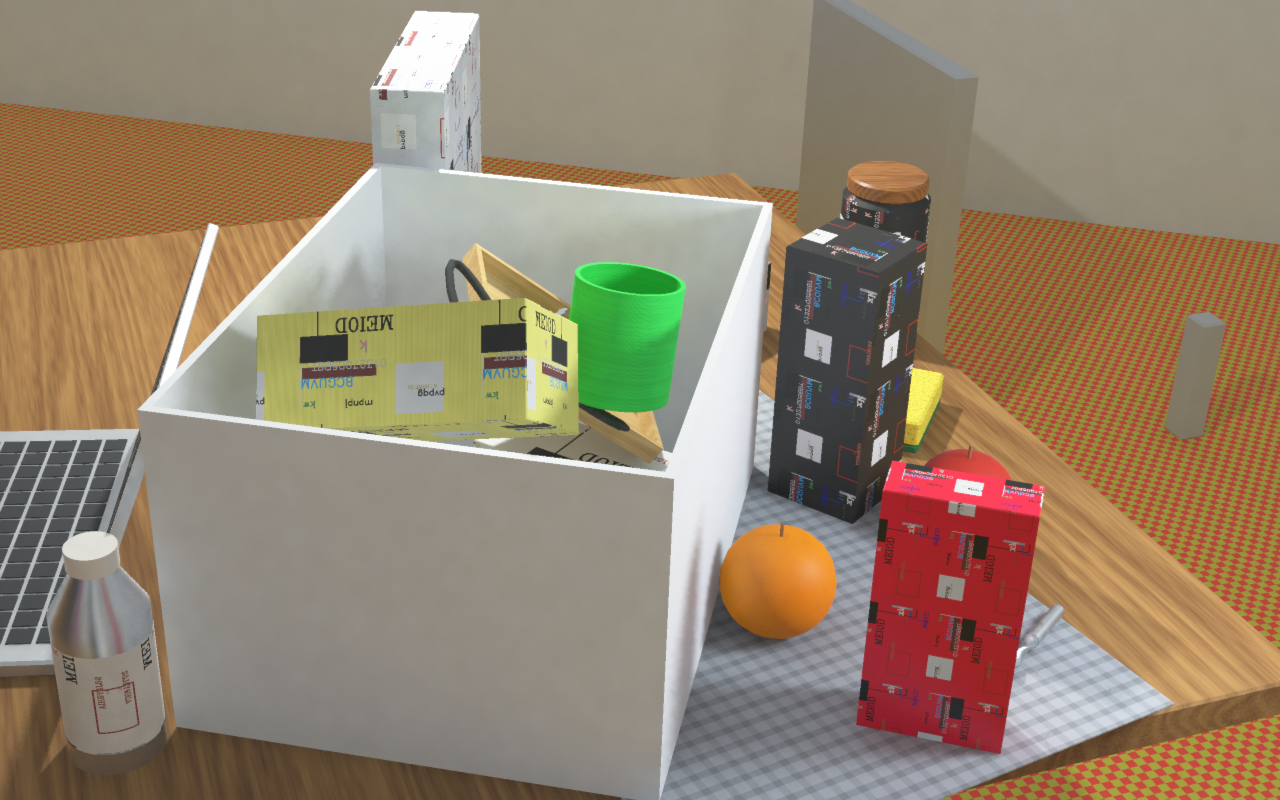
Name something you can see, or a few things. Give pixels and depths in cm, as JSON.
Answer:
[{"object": "mug", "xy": [626, 335], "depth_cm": 106.4}]

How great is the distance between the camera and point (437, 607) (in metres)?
0.970

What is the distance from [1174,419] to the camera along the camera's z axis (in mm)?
3057

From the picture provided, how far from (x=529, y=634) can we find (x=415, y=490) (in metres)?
0.106

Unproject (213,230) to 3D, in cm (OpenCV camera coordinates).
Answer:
(-31.4, -12.5, 127.0)

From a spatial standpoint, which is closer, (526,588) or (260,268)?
(526,588)

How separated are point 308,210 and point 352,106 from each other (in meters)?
0.465

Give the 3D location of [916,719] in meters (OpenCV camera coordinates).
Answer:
(0.170, 0.196, 1.058)

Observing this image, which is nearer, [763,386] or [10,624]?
[10,624]

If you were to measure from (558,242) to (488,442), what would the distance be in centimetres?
17.3

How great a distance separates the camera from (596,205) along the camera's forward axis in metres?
1.269

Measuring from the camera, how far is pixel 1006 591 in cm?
99.9

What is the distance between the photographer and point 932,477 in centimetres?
100.6

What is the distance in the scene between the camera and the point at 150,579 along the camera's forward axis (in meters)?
1.191

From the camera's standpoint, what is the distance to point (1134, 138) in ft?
12.575

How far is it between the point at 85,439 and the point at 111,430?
0.072ft

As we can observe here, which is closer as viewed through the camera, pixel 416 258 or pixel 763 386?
pixel 416 258

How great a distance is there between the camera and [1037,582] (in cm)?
122.2
